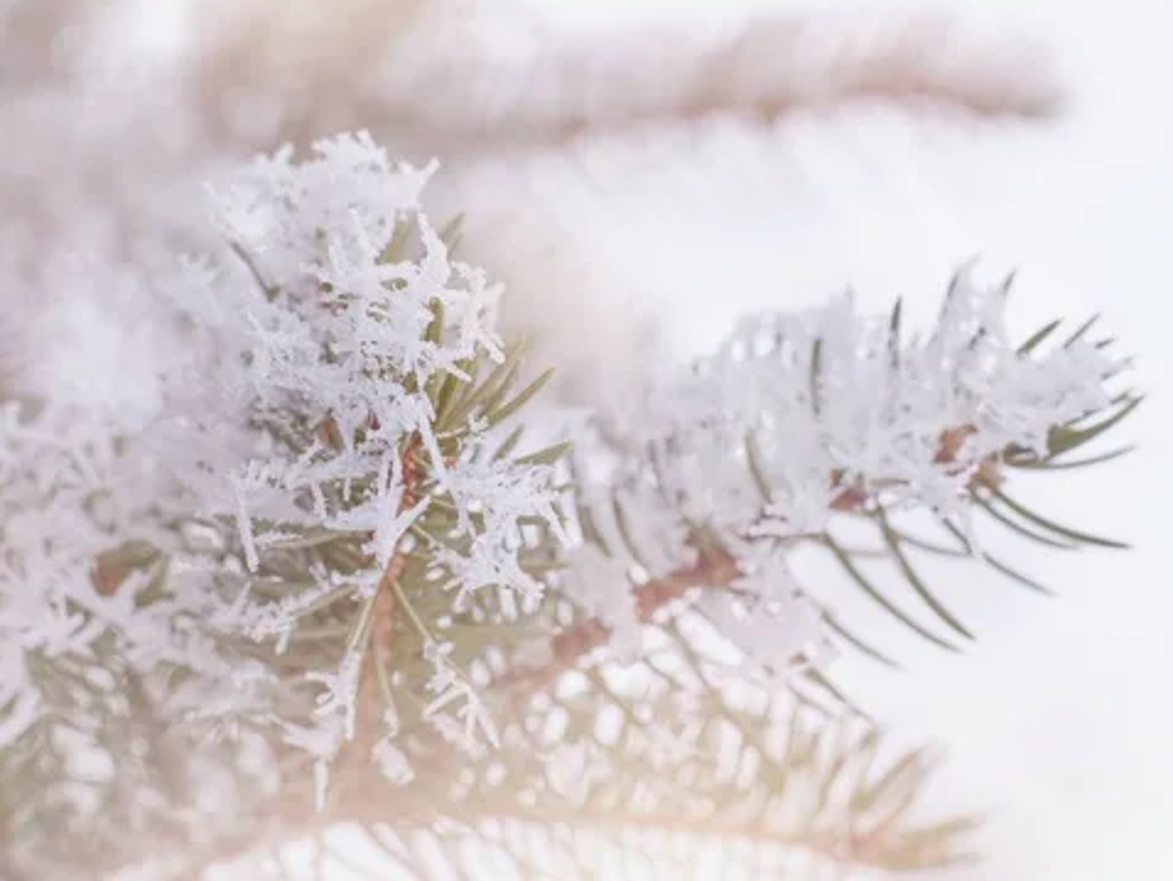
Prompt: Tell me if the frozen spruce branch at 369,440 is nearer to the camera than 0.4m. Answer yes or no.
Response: yes

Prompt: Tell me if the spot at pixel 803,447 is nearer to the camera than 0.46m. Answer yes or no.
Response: yes

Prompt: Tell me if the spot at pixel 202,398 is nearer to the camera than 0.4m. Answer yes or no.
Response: yes

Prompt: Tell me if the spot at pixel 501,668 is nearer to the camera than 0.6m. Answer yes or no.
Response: yes

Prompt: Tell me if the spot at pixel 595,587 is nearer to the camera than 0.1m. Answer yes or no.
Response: no

